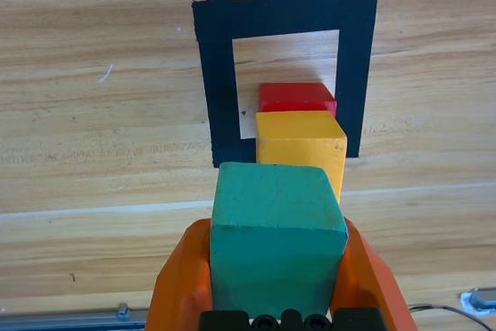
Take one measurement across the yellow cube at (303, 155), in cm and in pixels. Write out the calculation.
Real span ≈ 4.0 cm
Edges: (257, 155), (345, 155)
Span in the image = 345 - 257 = 88 px
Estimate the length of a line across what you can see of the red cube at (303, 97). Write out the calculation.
Real span ≈ 4.1 cm
Edges: (259, 95), (334, 99)
Span in the image = √((334 - 259)² + (99 - 95)²) = 75 px
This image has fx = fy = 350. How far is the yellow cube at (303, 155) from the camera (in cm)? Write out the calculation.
Distance = focal length · real span / span in the image = 350 · 4.0 / 88 = 15.9 cm
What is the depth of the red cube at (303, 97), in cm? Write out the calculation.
Distance = focal length · real span / span in the image = 350 · 4.1 / 75 = 19.1 cm
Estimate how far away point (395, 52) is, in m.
0.207
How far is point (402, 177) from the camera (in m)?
0.255
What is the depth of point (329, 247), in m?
0.107
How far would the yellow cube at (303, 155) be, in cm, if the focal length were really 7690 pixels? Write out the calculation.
Distance = focal length · real span / span in the image = 7690 · 4.0 / 88 = 349.5 cm
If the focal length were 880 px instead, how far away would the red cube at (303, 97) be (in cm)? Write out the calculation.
Distance = focal length · real span / span in the image = 880 · 4.1 / 75 = 48.1 cm
